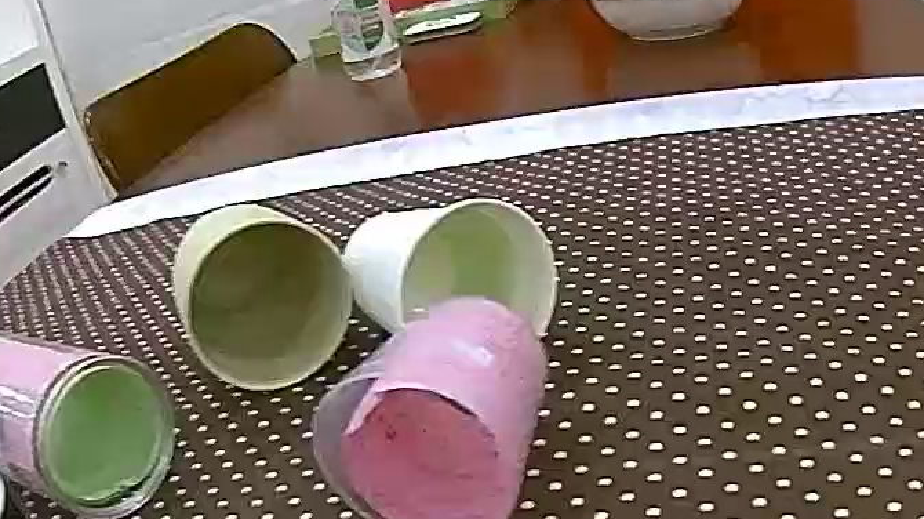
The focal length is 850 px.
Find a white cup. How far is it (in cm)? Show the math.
Pixel: (454, 269)
Endpoints: (345, 265), (555, 265)
Apparent span = 555 - 345 = 210 px
Actual span ≈ 9.6 cm
Distance = focal length · actual span / apparent span = 850 · 9.6 / 210 = 38.9 cm
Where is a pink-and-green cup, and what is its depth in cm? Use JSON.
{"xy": [68, 414], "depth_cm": 30.0}
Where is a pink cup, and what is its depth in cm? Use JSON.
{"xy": [440, 421], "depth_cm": 25.9}
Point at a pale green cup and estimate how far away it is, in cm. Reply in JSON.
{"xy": [261, 318], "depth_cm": 40.0}
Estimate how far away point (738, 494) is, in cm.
27.8
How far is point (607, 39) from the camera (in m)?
0.859
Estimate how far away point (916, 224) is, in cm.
41.0
